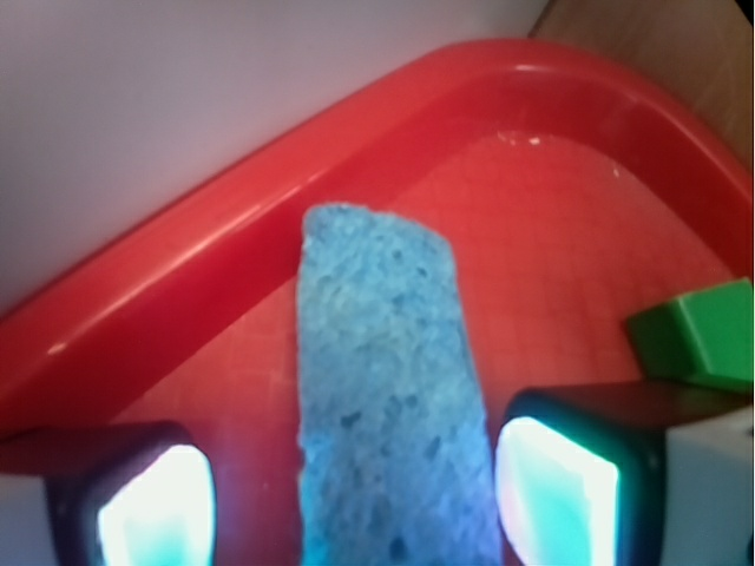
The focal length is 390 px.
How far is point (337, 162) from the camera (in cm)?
7.5
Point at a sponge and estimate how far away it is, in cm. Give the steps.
Position in the image: (385, 388)
Endpoints: (299, 387), (479, 383)
Size in pixels = √((479 - 299)² + (387 - 383)²) = 180 px
Physical size ≈ 2.6 cm
Distance from the camera = focal length · physical size / size in pixels = 390 · 2.6 / 180 = 5.6 cm
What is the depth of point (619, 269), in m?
0.092
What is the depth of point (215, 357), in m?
0.073
